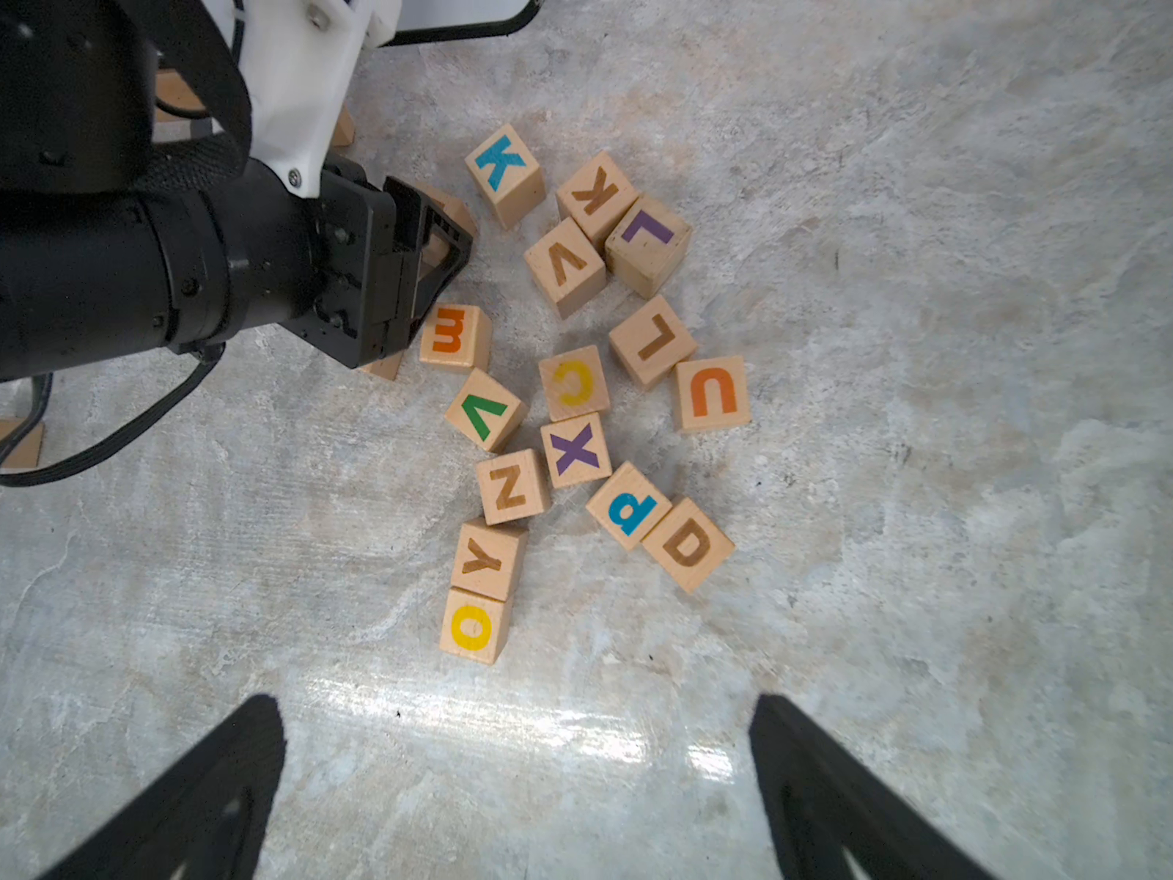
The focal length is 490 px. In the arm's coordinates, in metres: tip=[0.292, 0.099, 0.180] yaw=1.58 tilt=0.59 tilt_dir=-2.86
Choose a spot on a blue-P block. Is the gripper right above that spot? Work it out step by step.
Blue-P block: pixel (631, 507)
Spot straight below the gripper: (588, 576)
Error right in the picture ≈ 0.022 m
Error up in the picture ≈ 0.035 m
Picture right, in the arm's axes = (cos(yaw), sin(yaw)) = (cos(1.58), sin(1.58)) = (-0.009, 1.000)
Picture up, in the arm's axes = (-sin(yaw), cos(yaw)) = (-1.000, -0.009)
Move = error right × picture right + error up × picture up = 0.022 × (-0.009, 1.000) + 0.035 × (-1.000, -0.009) = (-0.035, 0.022) m
Target = tip + move = (0.292, 0.099) + (-0.035, 0.022) = (0.257, 0.121) m
Length of the move = √((-0.035)² + 0.022²) = 0.041 m
Lined up (within 0.02 m)? 0.041 ≥ 0.02, so no
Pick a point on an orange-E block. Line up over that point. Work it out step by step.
Orange-E block: pixel (455, 339)
Spot straight below the gripper: (588, 576)
Error right in the picture ≈ -0.064 m
Error up in the picture ≈ 0.114 m
Picture right, in the arm's axes = (cos(yaw), sin(yaw)) = (cos(1.58), sin(1.58)) = (-0.009, 1.000)
Picture up, in the arm's axes = (-sin(yaw), cos(yaw)) = (-1.000, -0.009)
Move = error right × picture right + error up × picture up = -0.064 × (-0.009, 1.000) + 0.114 × (-1.000, -0.009) = (-0.113, -0.065) m
Target = tip + move = (0.292, 0.099) + (-0.113, -0.065) = (0.179, 0.034) m
Length of the move = √((-0.113)² + (-0.065)²) = 0.130 m
Lined up before the move (within 0.02 m)? 0.130 ≥ 0.02, so no
